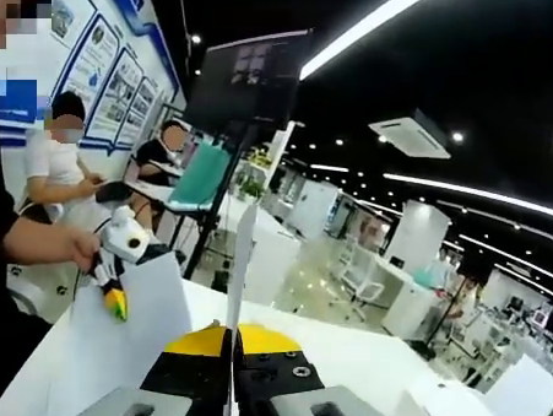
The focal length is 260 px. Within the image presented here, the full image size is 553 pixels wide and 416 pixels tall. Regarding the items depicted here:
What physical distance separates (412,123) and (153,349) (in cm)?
319.7

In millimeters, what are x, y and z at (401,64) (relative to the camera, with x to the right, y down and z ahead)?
(1408, -1498, 2227)

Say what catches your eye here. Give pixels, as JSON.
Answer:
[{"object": "single sheet", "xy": [240, 254]}]

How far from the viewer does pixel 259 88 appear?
79.7cm

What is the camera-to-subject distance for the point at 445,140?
2736mm

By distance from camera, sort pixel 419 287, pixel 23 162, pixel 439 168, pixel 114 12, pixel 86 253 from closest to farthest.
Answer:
1. pixel 86 253
2. pixel 23 162
3. pixel 114 12
4. pixel 419 287
5. pixel 439 168

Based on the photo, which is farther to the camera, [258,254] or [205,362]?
[258,254]

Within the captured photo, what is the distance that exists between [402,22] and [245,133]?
196.2 centimetres

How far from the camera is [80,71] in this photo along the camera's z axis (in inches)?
57.36

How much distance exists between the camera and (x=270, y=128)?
77.8 cm

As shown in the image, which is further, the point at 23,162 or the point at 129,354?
the point at 23,162

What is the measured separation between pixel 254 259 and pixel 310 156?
3905mm

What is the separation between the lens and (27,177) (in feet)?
2.716

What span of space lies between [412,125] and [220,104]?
2.650 meters

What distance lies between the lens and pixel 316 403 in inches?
1.99

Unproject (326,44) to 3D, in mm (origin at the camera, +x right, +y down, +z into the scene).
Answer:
(554, -1567, 2127)

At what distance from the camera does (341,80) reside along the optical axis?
316.4 cm

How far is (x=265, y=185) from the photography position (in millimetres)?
3586
